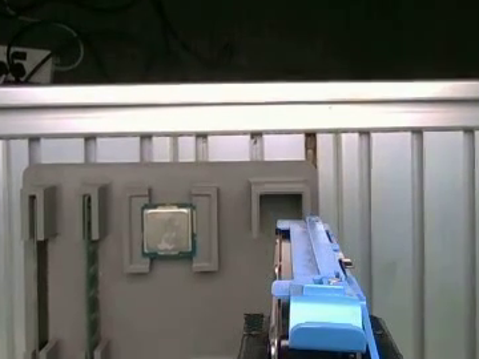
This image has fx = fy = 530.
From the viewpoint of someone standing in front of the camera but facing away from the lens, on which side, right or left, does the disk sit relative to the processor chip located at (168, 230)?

right

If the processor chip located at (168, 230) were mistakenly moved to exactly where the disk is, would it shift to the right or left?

right

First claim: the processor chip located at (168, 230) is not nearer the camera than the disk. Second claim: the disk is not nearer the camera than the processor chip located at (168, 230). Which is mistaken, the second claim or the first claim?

the second claim

